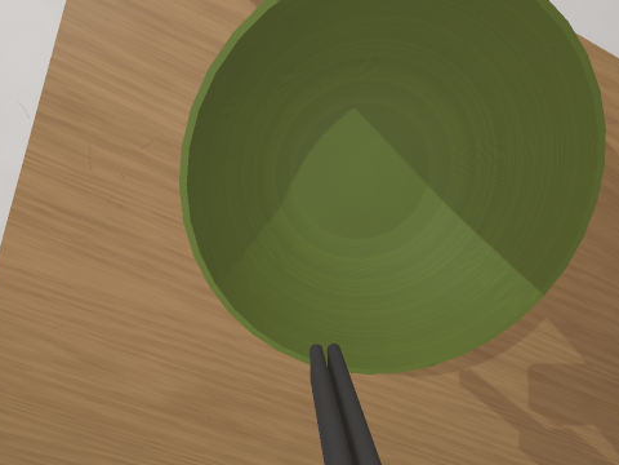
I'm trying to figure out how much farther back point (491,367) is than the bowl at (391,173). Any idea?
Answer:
51mm
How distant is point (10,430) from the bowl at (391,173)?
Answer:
291mm
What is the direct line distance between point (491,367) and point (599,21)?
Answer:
205mm
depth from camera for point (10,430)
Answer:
241mm
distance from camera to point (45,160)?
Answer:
196mm
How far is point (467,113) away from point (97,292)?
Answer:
225mm
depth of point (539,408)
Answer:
282mm
